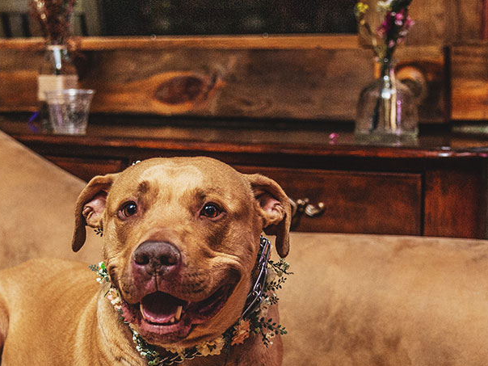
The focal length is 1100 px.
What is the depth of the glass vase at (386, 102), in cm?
302.7
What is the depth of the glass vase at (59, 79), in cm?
360.9
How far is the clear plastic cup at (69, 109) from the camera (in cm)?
358.0
